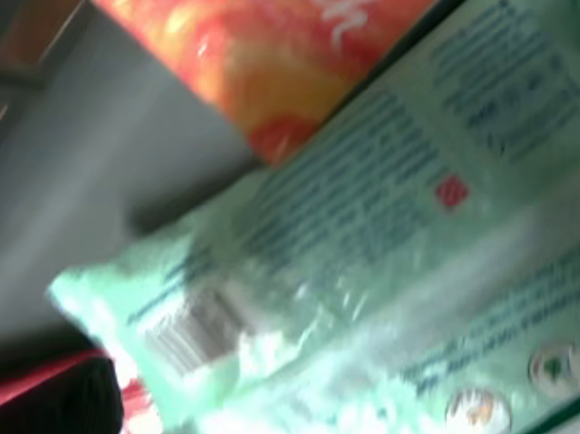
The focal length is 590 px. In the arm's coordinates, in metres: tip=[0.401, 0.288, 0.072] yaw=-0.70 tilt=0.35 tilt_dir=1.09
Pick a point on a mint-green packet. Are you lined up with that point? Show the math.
Mint-green packet: pixel (485, 249)
Going straight down, the gripper lands at: (375, 345)
Gap right in the picture ~ 0.021 m
Gap up in the picture ~ 0.020 m
Picture right, in the arm's axes = (cos(yaw), sin(yaw)) = (cos(-0.70), sin(-0.70)) = (0.765, -0.644)
Picture up, in the arm's axes = (-sin(yaw), cos(yaw)) = (0.644, 0.765)
Move = gap right * picture right + gap up * picture up = 0.021 * (0.765, -0.644) + 0.020 * (0.644, 0.765) = (0.029, 0.002) m
Goal = tip + move = (0.401, 0.288) + (0.029, 0.002) = (0.430, 0.290) m
Distance to move = sqrt(0.029**2 + 0.002**2) = 0.029 m
Lined up (within 0.02 m)? 0.029 >= 0.02, so no
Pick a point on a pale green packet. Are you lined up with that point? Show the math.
Pale green packet: pixel (429, 180)
Going straight down, the gripper lands at: (375, 345)
Gap right in the picture ~ 0.010 m
Gap up in the picture ~ 0.033 m
Picture right, in the arm's axes = (cos(yaw), sin(yaw)) = (cos(-0.70), sin(-0.70)) = (0.765, -0.644)
Picture up, in the arm's axes = (-sin(yaw), cos(yaw)) = (0.644, 0.765)
Move = gap right * picture right + gap up * picture up = 0.010 * (0.765, -0.644) + 0.033 * (0.644, 0.765) = (0.029, 0.019) m
Goal = tip + move = (0.401, 0.288) + (0.029, 0.019) = (0.430, 0.307) m
Distance to move = sqrt(0.029**2 + 0.019**2) = 0.035 m
Lined up (within 0.02 m)? 0.035 >= 0.02, so no
